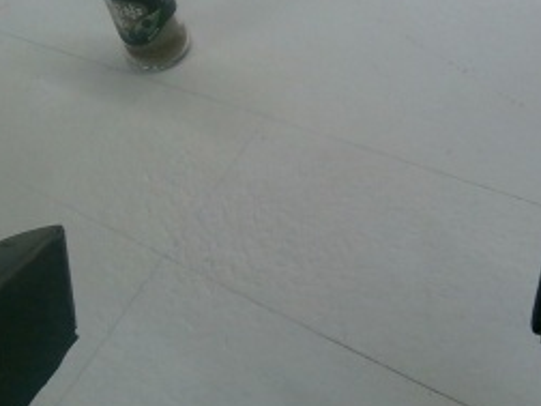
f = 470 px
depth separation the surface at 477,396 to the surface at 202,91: 0.102 m
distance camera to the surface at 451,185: 0.213 m
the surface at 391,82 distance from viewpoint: 0.253 m
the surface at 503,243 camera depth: 0.194 m
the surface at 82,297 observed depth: 0.201 m
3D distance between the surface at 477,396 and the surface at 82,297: 0.161 m
